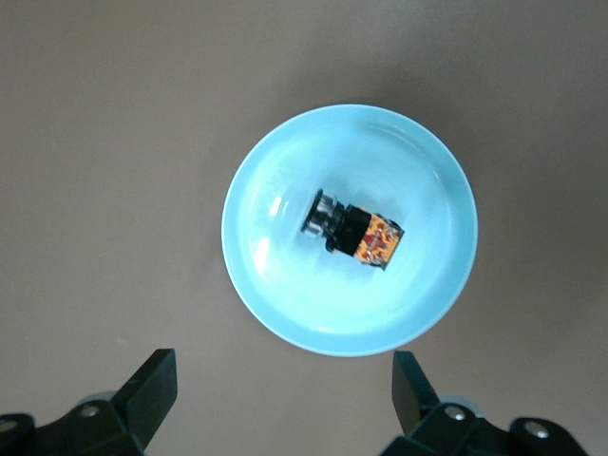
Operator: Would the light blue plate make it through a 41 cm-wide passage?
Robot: yes
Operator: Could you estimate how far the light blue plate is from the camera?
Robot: Somewhere near 28.8 cm.
